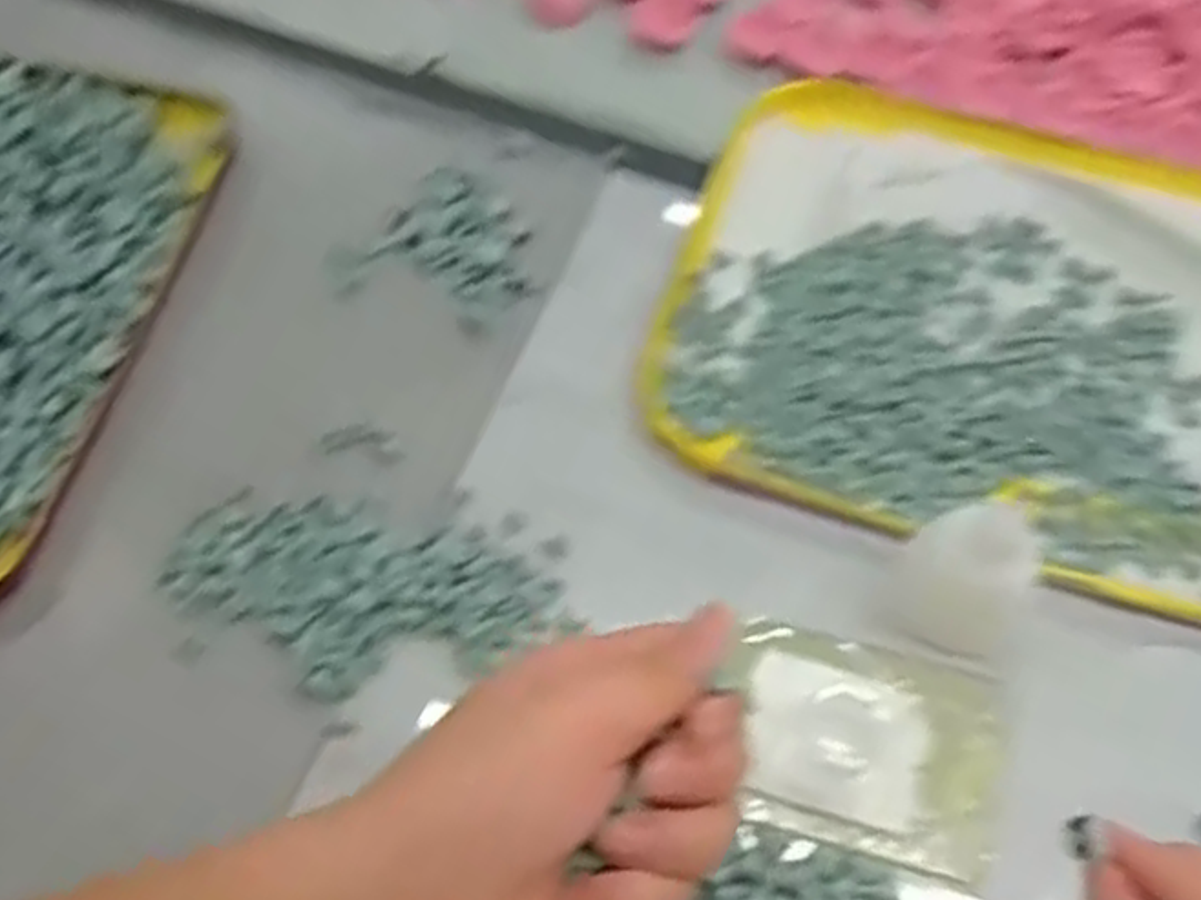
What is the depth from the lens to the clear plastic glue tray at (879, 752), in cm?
38.9
